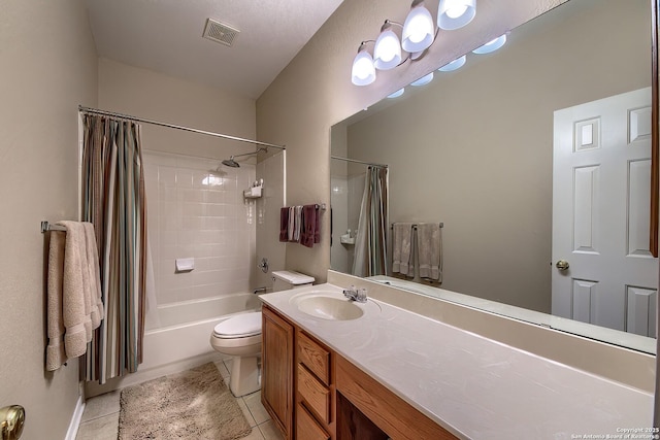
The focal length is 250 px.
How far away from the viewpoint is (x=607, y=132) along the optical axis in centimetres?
74

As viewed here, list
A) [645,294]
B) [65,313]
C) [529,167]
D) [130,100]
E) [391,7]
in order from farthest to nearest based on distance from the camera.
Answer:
1. [130,100]
2. [391,7]
3. [65,313]
4. [529,167]
5. [645,294]

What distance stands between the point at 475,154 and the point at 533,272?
52 centimetres

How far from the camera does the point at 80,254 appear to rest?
1.20 m

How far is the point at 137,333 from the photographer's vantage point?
1801 millimetres

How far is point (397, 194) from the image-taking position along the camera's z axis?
139 cm

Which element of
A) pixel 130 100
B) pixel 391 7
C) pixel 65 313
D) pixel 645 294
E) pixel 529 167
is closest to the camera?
pixel 645 294

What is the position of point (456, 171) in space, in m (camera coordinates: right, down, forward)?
(0.58, -0.22, 1.15)

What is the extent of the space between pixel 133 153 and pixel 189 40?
3.52 ft

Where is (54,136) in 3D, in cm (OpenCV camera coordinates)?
(-129, -39, 116)

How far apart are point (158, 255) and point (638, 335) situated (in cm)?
316

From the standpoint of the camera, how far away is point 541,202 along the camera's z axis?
0.89m

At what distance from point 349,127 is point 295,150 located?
73 centimetres

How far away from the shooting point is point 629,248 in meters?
0.71

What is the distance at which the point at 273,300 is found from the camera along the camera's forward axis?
1.44m

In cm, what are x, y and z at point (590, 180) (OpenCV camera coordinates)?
(81, -12, 77)

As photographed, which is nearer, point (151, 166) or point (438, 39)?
point (438, 39)

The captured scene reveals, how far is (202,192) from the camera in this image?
2.76 meters

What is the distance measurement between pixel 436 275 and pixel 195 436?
164 centimetres

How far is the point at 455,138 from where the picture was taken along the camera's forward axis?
3.75ft

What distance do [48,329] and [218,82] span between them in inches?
102

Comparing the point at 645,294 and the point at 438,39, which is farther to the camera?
the point at 438,39

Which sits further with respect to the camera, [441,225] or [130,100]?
[130,100]
